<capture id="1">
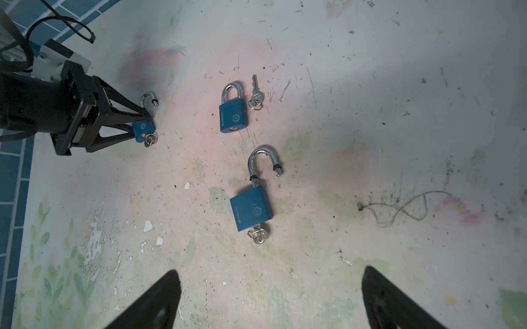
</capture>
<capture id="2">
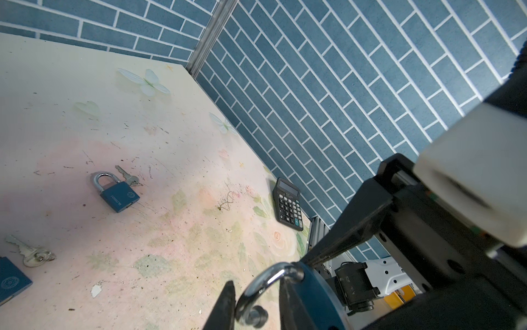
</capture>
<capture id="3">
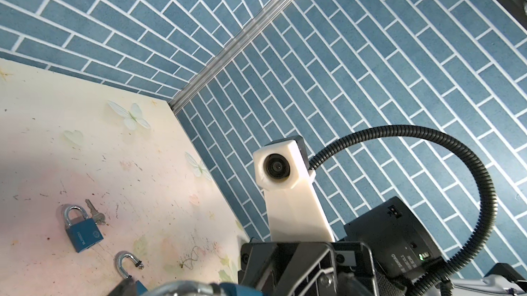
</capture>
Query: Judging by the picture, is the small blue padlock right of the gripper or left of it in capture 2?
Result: left
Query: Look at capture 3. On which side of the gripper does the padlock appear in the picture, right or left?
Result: left
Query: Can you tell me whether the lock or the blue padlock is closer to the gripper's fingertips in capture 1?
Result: blue padlock
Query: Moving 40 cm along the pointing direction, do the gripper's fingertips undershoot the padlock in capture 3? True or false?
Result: false
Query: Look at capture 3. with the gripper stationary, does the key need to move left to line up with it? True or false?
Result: false
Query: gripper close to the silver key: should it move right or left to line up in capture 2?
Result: left
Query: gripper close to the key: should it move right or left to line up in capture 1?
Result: left
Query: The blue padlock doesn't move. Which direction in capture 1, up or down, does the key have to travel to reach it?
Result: down
